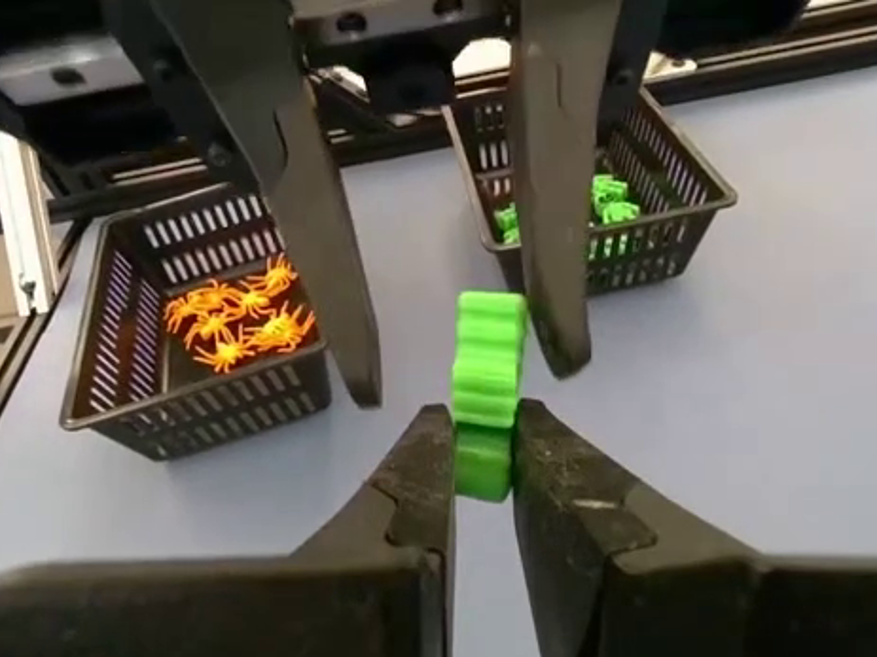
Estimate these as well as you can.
| axial distance tip to the orange spider at pixel (232, 349) (mm) | 203 |
| lateral correction for the orange spider at pixel (232, 349) | left |
